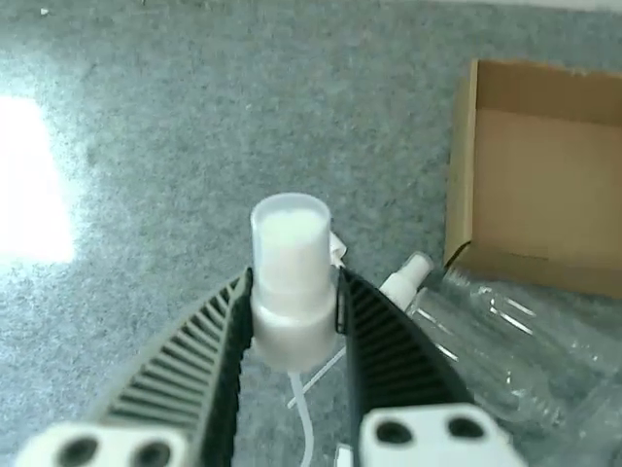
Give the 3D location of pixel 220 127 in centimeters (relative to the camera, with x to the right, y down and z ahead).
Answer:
(-6.5, -8.0, 34.3)

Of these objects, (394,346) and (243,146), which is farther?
(243,146)

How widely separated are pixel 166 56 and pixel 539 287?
0.33 meters

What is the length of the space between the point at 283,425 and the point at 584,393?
19.4cm

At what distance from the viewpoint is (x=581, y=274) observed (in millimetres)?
289

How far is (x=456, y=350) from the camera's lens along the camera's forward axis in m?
0.28

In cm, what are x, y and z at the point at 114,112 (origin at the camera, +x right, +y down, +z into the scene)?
(-14.8, -9.3, 34.7)

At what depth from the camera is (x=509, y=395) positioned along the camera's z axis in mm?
277

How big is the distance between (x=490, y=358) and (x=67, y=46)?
1.309 feet

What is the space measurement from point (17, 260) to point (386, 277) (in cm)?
25.6

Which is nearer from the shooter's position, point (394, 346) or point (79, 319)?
point (394, 346)

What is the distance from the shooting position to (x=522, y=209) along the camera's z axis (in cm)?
33.1

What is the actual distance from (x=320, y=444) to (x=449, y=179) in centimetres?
20.5

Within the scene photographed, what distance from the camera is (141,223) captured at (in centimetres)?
31.7

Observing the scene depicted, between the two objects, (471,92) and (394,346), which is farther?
(471,92)

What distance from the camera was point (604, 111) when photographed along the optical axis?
34.9 cm

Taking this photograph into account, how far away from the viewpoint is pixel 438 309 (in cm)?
29.0

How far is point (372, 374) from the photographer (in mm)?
91

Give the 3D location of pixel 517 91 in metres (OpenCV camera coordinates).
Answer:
(0.166, -0.108, 0.345)

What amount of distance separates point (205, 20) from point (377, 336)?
0.35 meters

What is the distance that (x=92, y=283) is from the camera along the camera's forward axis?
0.997ft
